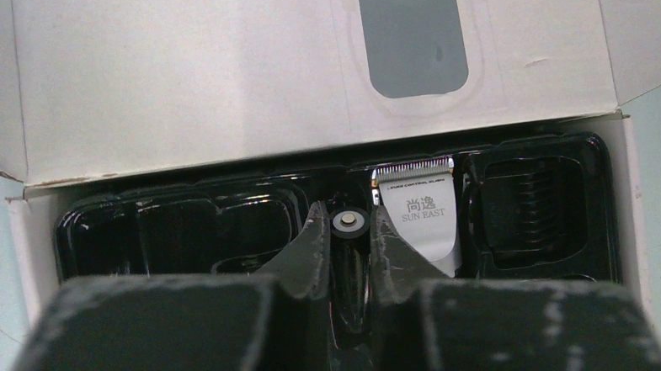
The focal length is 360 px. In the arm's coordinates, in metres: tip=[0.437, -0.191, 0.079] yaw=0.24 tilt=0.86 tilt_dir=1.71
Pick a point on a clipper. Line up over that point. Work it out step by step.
Clipper: at (413, 185)
Spot straight below the gripper: (355, 215)
Offset right in the image: about 0.031 m
Offset up in the image: about 0.011 m
Image right, in the arm's axes = (cos(yaw), sin(yaw)) = (cos(0.24), sin(0.24)) = (0.971, 0.238)
Image up, in the arm's axes = (-sin(yaw), cos(yaw)) = (-0.238, 0.971)
Move = offset right * image right + offset up * image up = 0.031 * (0.971, 0.238) + 0.011 * (-0.238, 0.971) = (0.027, 0.018) m
Target = tip + move = (0.437, -0.191) + (0.027, 0.018) = (0.464, -0.173) m
Distance to move = sqrt(0.027^2 + 0.018^2) = 0.032 m
Already lined up (within 0.02 m)? 0.032 >= 0.02, so no
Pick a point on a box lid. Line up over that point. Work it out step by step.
Box lid: at (194, 67)
Spot straight below the gripper: (355, 215)
Offset right in the image: about -0.066 m
Offset up in the image: about 0.062 m
Image right, in the arm's axes = (cos(yaw), sin(yaw)) = (cos(0.24), sin(0.24)) = (0.971, 0.238)
Image up, in the arm's axes = (-sin(yaw), cos(yaw)) = (-0.238, 0.971)
Move = offset right * image right + offset up * image up = -0.066 * (0.971, 0.238) + 0.062 * (-0.238, 0.971) = (-0.079, 0.044) m
Target = tip + move = (0.437, -0.191) + (-0.079, 0.044) = (0.358, -0.147) m
Distance to move = sqrt((-0.079)^2 + 0.044^2) = 0.090 m
Already lined up (within 0.02 m)? 0.090 >= 0.02, so no
